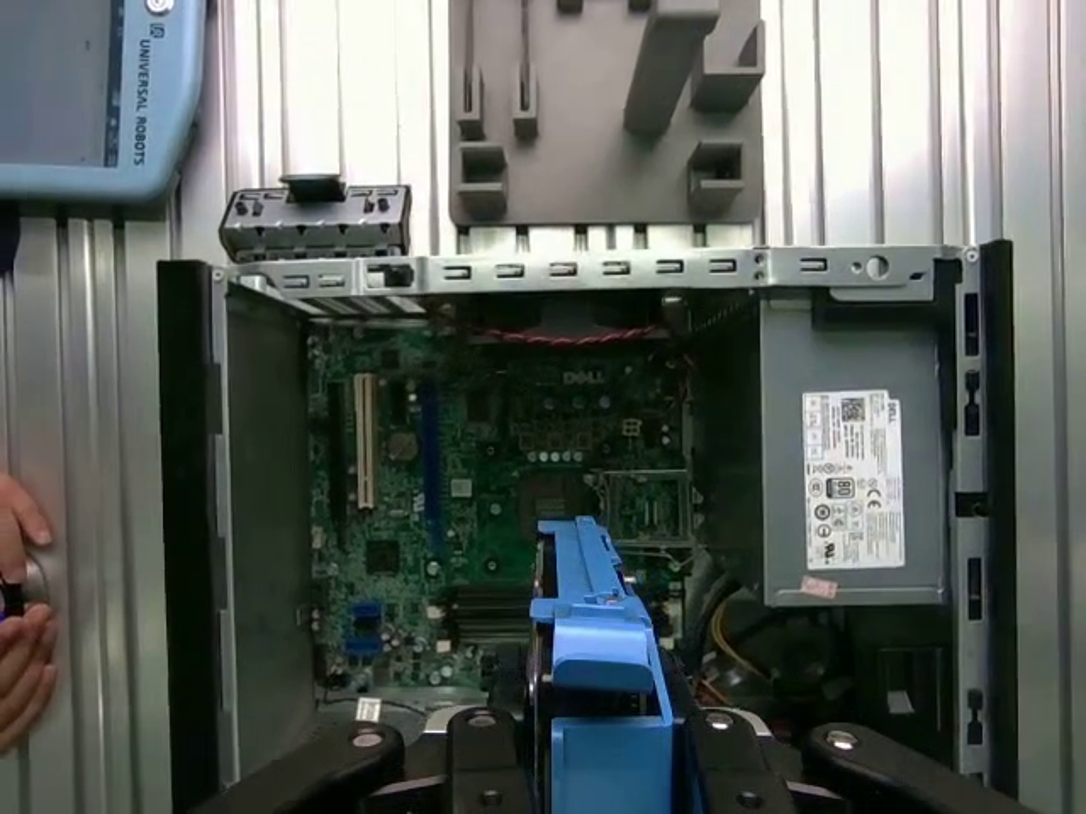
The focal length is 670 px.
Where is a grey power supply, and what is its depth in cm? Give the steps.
Position in the image: (849, 460)
Endpoints: (828, 304), (828, 601)
Size in the image = 601 - 304 = 297 px
Real size: about 12.8 cm
Distance = focal length * real size / size in the image = 670 * 12.8 / 297 = 28.9 cm
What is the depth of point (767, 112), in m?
0.45
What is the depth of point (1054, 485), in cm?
44.5
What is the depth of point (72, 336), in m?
0.46
